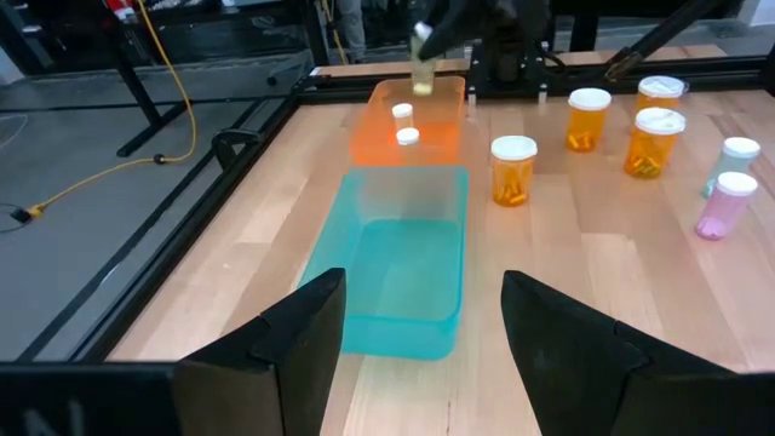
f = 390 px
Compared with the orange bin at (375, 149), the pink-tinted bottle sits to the right in the photo.
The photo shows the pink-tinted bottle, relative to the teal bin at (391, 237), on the right.
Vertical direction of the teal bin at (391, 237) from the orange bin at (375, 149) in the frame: down
